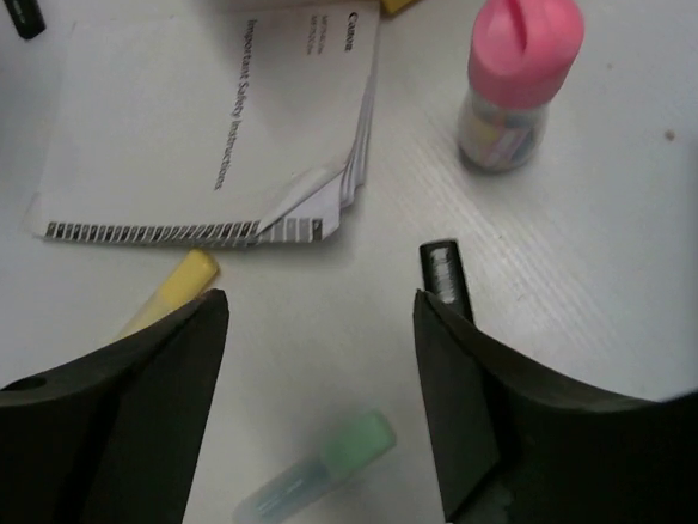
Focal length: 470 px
Relative to the end effector, the pink cap @ column 528, row 24 falls on the right.
Counting only the direction the gripper points, the pink cap @ column 528, row 24 is ahead of the jaw tips by 92 mm.
